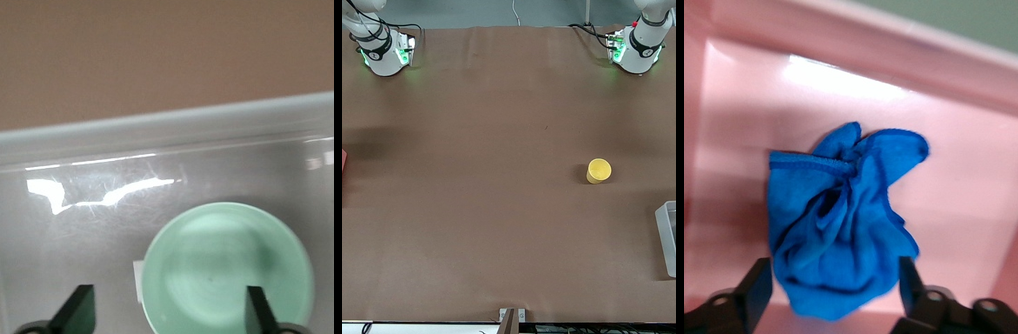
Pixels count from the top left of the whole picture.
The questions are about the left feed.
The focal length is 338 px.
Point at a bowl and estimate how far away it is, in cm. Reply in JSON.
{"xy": [226, 283], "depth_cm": 28.0}
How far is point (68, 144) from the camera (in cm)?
22.8
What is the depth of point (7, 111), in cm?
27.8
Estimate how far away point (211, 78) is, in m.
0.273
